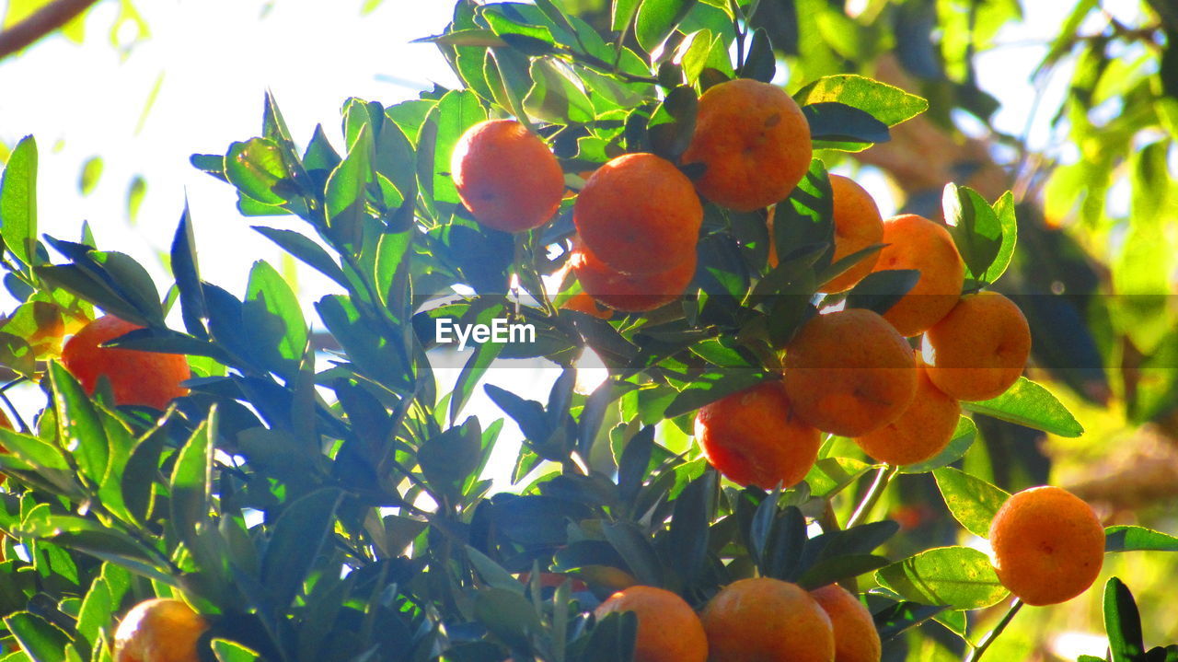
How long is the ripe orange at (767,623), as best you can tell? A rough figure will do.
5 centimetres

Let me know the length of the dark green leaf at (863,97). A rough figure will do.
6 centimetres

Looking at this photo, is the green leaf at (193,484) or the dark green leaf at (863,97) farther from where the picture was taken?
the dark green leaf

